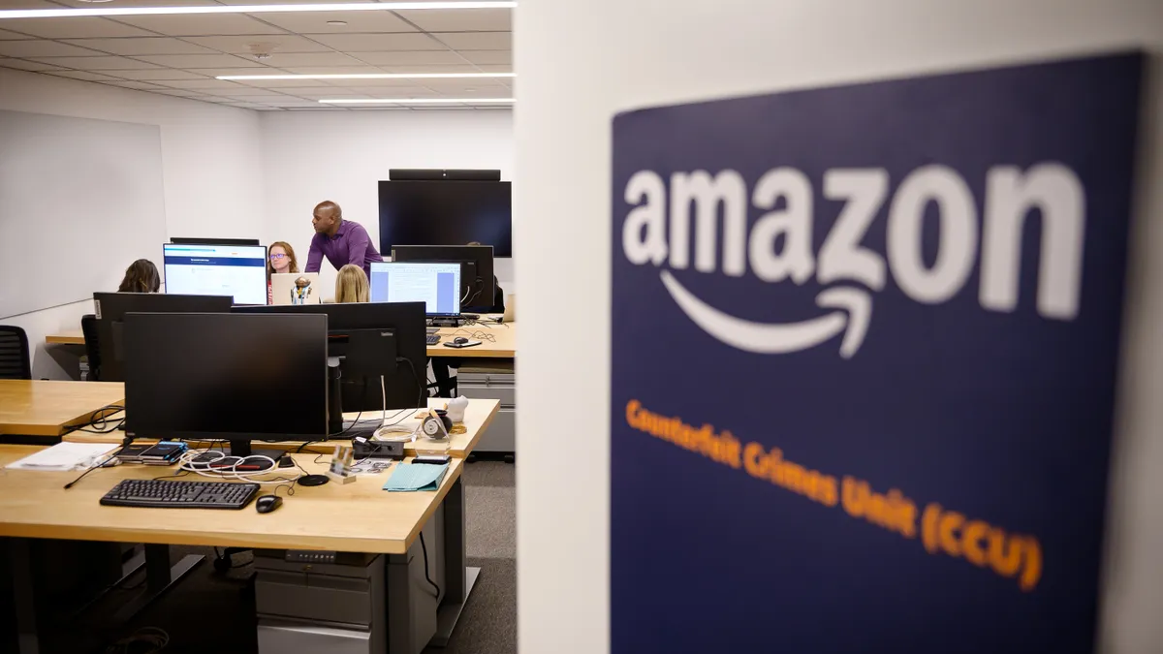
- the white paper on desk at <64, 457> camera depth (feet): 9.7
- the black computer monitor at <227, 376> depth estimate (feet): 9.2
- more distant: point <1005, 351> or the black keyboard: black keyboard
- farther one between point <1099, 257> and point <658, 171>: point <658, 171>
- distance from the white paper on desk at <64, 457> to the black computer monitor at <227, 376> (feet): 2.0
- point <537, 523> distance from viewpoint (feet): 5.5
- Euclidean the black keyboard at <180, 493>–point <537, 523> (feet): 4.6
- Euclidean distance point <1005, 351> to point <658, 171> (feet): 1.7
